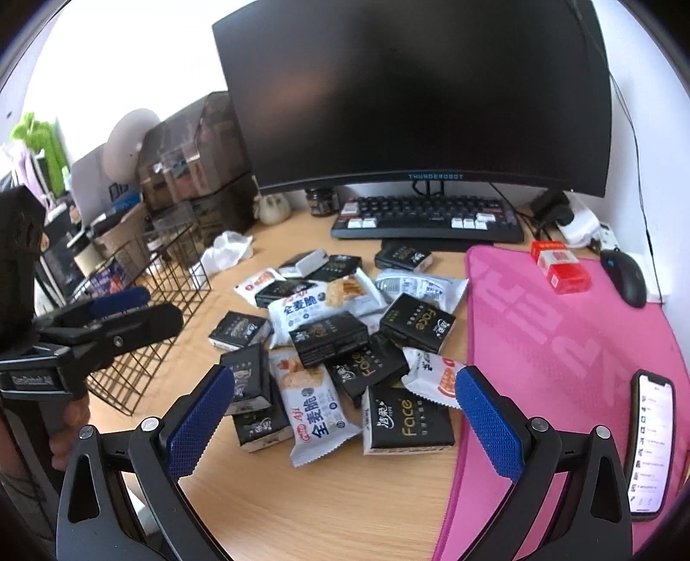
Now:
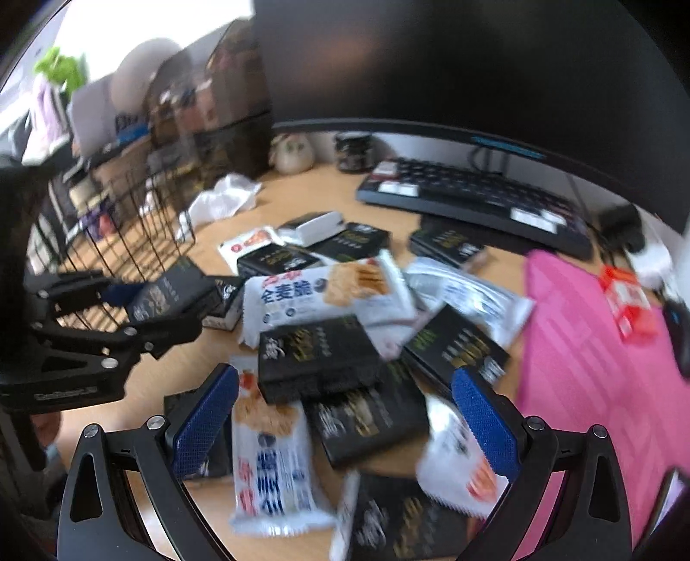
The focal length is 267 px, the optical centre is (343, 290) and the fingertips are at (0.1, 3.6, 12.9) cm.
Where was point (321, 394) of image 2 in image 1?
[337, 355]
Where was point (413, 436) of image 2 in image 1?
[398, 372]
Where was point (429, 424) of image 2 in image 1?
[407, 363]
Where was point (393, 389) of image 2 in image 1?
[380, 348]
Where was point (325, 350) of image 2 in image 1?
[334, 329]
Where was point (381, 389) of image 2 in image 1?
[372, 349]
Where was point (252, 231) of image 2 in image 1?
[258, 274]
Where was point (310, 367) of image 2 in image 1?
[327, 339]
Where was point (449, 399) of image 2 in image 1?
[416, 347]
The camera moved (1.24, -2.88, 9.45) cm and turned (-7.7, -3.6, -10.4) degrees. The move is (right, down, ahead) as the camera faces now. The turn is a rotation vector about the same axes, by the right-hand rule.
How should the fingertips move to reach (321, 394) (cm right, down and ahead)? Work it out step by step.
Same point in image 1: (337, 355)
Lens distortion: small
Corrected for the turn = (337, 355) rotated by (7.7, 3.6, 10.4) degrees = (345, 318)
Parallax in y = 318 - 394 = -76 px
Pixels from centre = 318 - 290 = 28 px
Depth = (focal length × move down - pixels from centre × move ahead) / parallax = (267 × (-2.88) - 28 × 9.45) / (-76) = (-768.96 - 264.6) / (-76) = -1033.56 / (-76) = 13.6 cm
Right of the camera ≈ -1.2 cm
Down from the camera ≈ 5.6 cm
From the fingertips = (right, down, depth) - fingertips = (-1.2, 5.6, 13.6) - (0.1, 3.6, 12.9) = (-1.3, 2.0, 0.7) cm
Between the fingers? no
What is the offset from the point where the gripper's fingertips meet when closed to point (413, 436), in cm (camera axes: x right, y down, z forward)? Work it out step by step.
Same point in image 1: (398, 372)
Lens distortion: too large to triangulate
Estimated depth ≈ 12.1 cm
Right of the camera ≈ 3.7 cm
Down from the camera ≈ 7.6 cm
From the fingertips = (right, down, depth) - fingertips = (3.7, 7.6, 12.1) - (0.1, 3.6, 12.9) = (3.6, 4.0, -0.8) cm
Between the fingers? no
